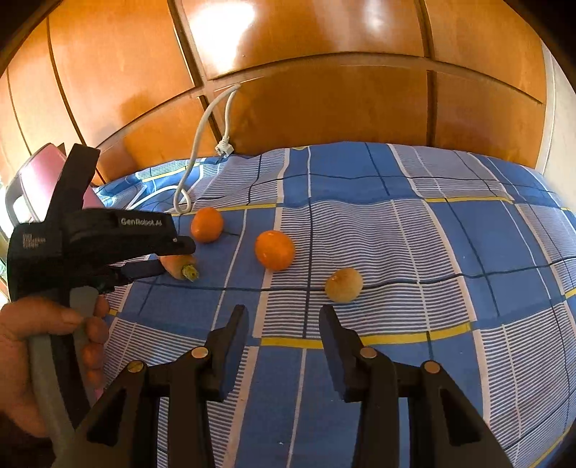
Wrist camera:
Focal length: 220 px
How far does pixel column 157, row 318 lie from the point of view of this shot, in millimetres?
183mm
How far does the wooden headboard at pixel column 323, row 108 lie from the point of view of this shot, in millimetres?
299mm
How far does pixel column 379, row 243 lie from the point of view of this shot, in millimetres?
190mm
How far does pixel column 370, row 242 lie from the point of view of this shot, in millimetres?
192mm
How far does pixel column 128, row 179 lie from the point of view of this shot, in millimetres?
392mm
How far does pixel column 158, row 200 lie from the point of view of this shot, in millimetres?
336mm
